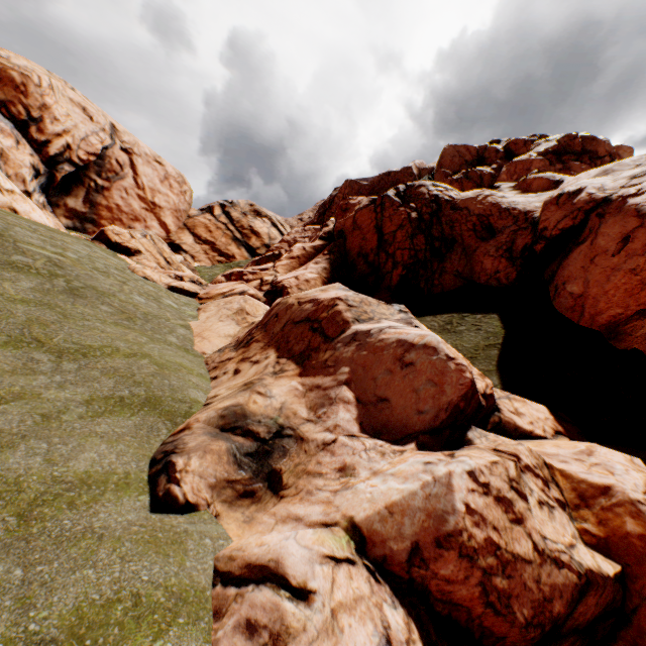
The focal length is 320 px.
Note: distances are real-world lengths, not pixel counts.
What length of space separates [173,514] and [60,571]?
2145 millimetres

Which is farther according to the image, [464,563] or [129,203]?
[129,203]

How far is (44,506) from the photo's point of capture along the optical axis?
21.0 ft

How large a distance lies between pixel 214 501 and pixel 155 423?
326 centimetres

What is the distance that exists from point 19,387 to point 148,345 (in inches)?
204

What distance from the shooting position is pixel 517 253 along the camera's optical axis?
25828 mm

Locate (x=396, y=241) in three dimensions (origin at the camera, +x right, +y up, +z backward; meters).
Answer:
(6.98, 7.75, -30.80)

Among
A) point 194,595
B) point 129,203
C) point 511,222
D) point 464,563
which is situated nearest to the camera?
point 194,595

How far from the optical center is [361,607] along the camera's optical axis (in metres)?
5.86

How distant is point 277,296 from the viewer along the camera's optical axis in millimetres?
28078

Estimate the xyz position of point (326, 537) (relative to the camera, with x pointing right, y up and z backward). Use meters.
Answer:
(0.07, -4.45, -6.70)

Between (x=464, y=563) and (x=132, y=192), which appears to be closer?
(x=464, y=563)

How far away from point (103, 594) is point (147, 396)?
6.08m

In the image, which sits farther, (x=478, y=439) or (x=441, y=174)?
(x=441, y=174)

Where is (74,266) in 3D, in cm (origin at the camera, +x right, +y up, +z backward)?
(-1334, 300, -1731)

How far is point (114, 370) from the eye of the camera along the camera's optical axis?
36.4ft

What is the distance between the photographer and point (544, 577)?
6.91 m

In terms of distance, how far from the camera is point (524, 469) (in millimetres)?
9008

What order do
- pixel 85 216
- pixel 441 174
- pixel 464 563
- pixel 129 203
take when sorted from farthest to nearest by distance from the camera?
1. pixel 441 174
2. pixel 129 203
3. pixel 85 216
4. pixel 464 563

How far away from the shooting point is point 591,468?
32.7 ft

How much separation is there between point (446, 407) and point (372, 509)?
3693 mm

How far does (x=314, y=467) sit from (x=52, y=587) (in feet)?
18.0

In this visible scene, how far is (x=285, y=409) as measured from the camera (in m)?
10.7
